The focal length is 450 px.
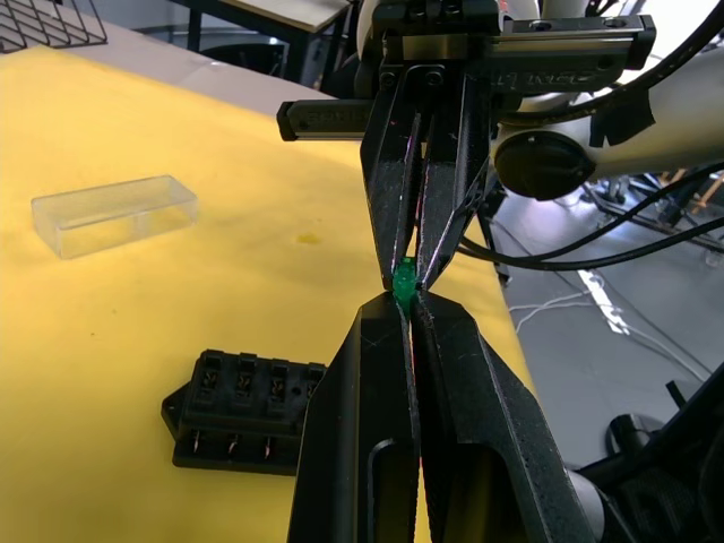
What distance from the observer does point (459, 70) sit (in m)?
0.135

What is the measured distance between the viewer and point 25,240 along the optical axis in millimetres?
256

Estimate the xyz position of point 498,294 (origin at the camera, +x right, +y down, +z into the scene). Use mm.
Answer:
(105, 19, 346)

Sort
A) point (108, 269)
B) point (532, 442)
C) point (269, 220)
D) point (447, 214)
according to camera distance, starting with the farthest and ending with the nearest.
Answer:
point (269, 220) > point (108, 269) > point (447, 214) > point (532, 442)

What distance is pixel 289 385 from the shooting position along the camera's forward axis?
202 millimetres

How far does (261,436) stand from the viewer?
0.186 meters

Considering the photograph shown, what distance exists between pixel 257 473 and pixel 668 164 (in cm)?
29.1

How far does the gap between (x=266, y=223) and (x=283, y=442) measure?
0.639ft

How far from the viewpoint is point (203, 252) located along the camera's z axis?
0.296 meters

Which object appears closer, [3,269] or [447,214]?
[447,214]

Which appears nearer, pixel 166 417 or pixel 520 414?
pixel 520 414

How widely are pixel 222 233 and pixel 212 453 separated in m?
0.173

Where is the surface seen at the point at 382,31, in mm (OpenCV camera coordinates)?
(6, -74, 137)

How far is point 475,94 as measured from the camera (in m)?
0.129

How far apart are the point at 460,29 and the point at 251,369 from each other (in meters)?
0.157

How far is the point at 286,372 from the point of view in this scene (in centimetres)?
20.6

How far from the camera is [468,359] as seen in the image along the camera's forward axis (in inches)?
2.71

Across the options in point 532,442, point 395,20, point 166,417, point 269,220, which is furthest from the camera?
point 269,220

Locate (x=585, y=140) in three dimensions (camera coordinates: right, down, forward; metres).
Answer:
(0.139, -0.081, 0.276)

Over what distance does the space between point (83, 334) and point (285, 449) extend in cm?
11.9

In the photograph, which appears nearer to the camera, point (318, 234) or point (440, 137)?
point (440, 137)

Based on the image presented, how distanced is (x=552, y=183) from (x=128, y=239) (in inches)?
10.94

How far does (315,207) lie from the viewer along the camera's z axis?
38.7 centimetres
